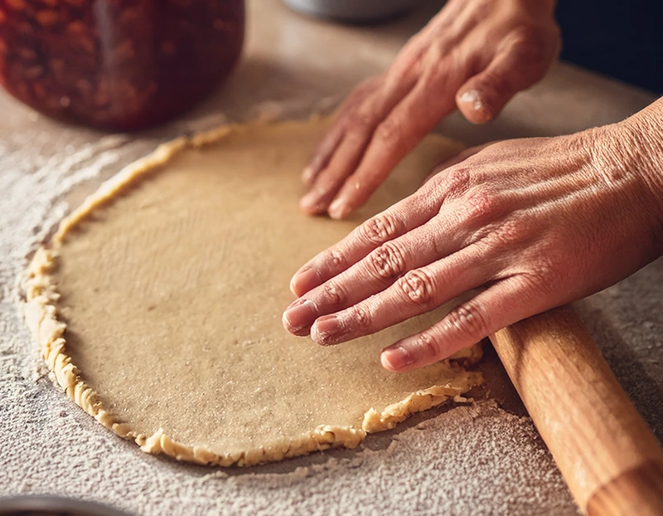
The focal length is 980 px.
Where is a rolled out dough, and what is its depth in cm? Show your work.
Pixel: (217, 306)
Edges: (41, 250), (466, 389)
Apparent size = sqrt((466 - 41)^2 + (389 - 250)^2) = 447 px
Actual size: about 25.0 cm
Depth = focal length * actual size / apparent size = 980 * 25.0 / 447 = 54.8 cm
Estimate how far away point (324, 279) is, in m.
0.518
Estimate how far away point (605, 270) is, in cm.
48.7
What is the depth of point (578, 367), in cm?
46.9
